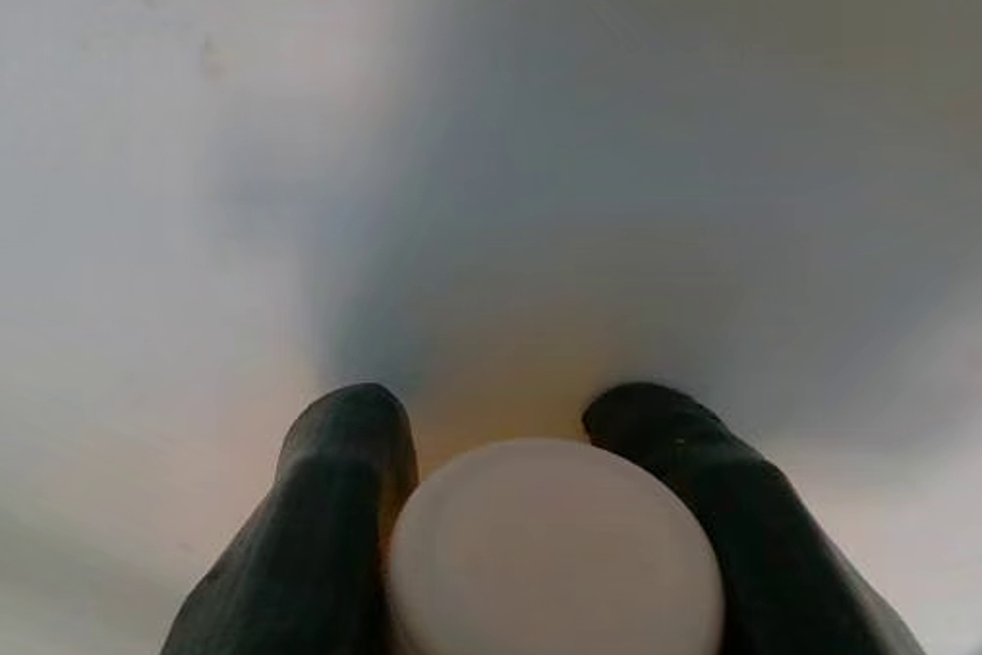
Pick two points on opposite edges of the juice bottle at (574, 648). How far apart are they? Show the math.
Actual span ~ 2.6 cm
Endpoints: (391, 643), (717, 652)
Span in the image = sqrt((717 - 391)**2 + (652 - 643)**2) = 326 px
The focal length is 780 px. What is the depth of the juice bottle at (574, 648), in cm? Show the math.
Distance from the camera = focal length * actual span / span in the image = 780 * 2.6 / 326 = 6.2 cm
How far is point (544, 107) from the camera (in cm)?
7.9
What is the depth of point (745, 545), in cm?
6.8
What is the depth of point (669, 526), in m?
0.068
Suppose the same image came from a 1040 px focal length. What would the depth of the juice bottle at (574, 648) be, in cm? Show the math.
Distance from the camera = focal length * actual span / span in the image = 1040 * 2.6 / 326 = 8.3 cm
